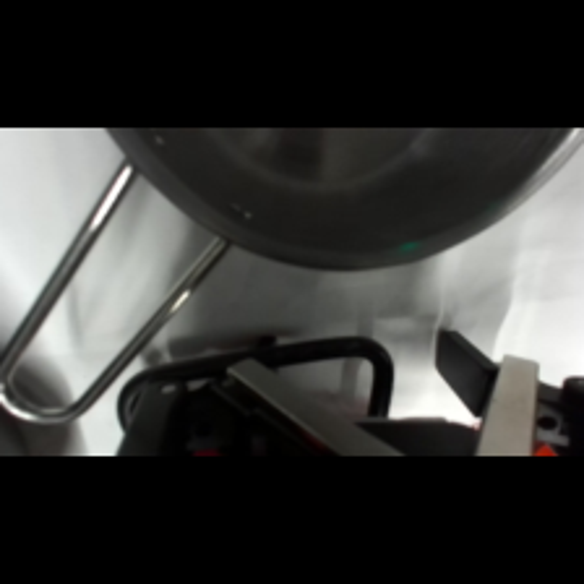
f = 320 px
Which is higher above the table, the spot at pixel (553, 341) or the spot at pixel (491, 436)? The spot at pixel (491, 436) is higher.
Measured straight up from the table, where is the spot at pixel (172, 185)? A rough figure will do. It's 6cm up.
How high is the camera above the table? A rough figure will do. It's 13cm up.
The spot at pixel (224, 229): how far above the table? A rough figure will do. It's 6cm up.
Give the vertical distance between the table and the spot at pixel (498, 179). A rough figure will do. It's 4cm up.
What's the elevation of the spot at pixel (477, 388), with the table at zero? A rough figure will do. Its height is 4cm.
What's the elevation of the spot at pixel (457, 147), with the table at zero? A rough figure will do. Its height is 2cm.
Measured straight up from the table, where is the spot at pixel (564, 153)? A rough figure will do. Its height is 5cm.
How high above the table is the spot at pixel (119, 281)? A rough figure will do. It's 0cm up.
